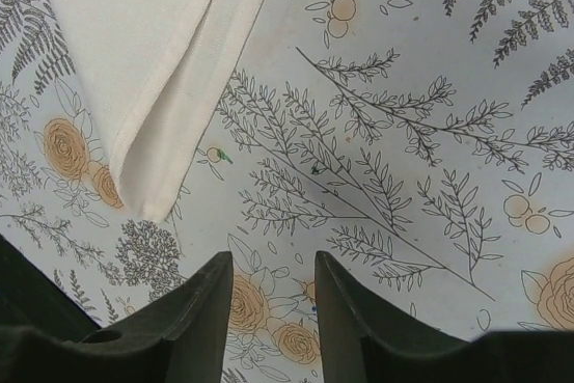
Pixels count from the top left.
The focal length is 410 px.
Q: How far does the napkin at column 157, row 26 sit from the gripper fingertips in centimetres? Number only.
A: 13.5
